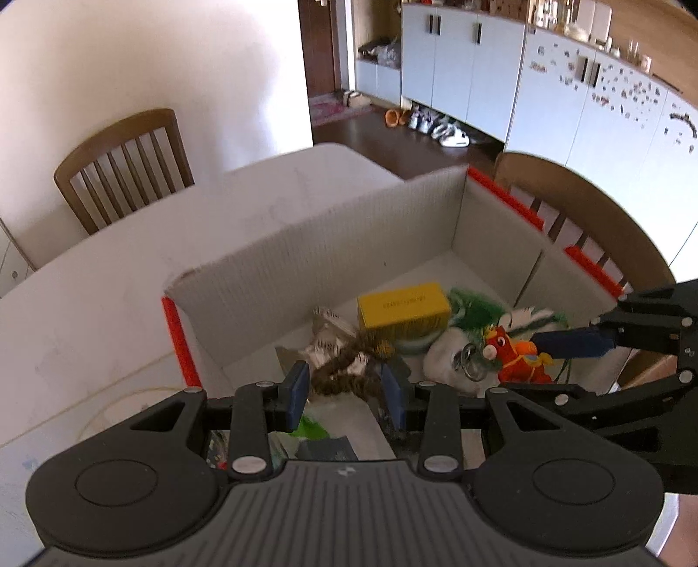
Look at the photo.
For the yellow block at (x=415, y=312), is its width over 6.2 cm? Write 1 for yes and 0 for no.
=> 0
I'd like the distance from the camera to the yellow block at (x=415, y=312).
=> 0.248 m or so.
